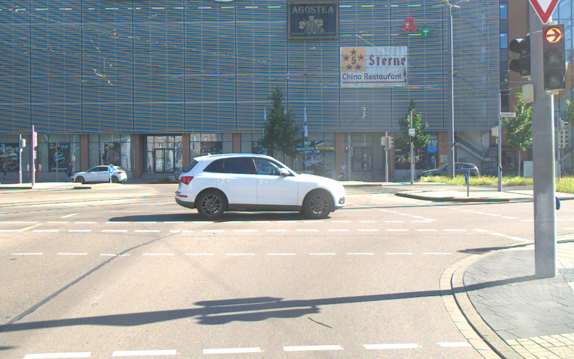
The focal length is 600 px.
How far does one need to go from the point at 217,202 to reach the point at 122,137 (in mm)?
50347

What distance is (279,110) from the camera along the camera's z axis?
53044 mm

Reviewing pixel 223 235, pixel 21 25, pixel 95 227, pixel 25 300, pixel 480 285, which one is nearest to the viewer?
pixel 25 300

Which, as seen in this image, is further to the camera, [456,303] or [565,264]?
[565,264]

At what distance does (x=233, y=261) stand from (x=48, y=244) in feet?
11.9

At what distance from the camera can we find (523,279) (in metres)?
7.95

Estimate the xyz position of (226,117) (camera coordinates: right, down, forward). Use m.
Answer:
(-6.35, -6.11, 62.27)

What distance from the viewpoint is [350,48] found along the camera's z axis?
204 feet

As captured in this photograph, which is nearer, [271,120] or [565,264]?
[565,264]

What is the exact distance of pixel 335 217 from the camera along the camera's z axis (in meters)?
16.1

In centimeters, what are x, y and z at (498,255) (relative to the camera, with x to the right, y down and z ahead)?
(355, 120, 1024)

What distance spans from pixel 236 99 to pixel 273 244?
171ft

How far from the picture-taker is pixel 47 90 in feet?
204

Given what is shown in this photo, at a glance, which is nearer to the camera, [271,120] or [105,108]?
[271,120]

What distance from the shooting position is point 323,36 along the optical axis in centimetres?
6187

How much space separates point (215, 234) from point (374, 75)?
52.3 metres

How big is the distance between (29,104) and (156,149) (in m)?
13.8

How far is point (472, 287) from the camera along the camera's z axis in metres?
7.71

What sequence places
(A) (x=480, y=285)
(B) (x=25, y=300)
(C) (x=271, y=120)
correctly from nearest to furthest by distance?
1. (B) (x=25, y=300)
2. (A) (x=480, y=285)
3. (C) (x=271, y=120)

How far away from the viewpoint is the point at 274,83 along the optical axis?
62747 millimetres

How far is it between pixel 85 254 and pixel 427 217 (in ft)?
31.9

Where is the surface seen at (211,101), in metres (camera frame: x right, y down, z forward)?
(-7.90, -7.70, 62.18)

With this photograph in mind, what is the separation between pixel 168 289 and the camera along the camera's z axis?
24.0ft
